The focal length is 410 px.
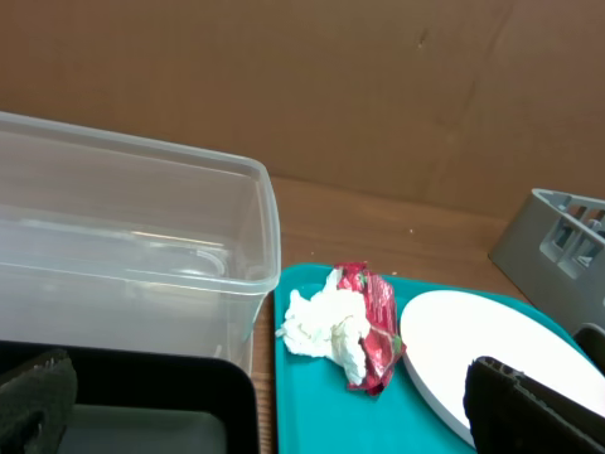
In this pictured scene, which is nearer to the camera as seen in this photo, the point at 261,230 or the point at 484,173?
the point at 261,230

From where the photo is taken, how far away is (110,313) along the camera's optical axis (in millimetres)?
309

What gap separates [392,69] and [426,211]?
22.2 cm

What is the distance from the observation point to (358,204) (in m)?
0.616

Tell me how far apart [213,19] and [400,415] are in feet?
1.587

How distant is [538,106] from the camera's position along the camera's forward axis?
62.0 cm

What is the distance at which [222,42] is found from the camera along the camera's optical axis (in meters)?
0.522

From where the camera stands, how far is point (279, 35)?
1.726ft

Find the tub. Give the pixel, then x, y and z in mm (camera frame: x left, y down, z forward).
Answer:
[71,240], at (217, 12, 369)

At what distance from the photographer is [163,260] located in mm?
380

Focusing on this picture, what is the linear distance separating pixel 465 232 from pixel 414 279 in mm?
198

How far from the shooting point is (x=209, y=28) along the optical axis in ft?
1.679

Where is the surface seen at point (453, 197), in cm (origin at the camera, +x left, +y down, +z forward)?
(-24.4, -4.8, 68.6)

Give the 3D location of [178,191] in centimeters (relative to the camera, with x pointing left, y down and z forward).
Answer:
(11.7, -3.4, 37.8)

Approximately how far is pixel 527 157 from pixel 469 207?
0.370 ft

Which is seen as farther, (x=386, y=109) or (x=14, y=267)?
(x=386, y=109)

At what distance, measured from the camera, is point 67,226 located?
1.240 ft

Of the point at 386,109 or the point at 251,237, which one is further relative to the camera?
the point at 386,109
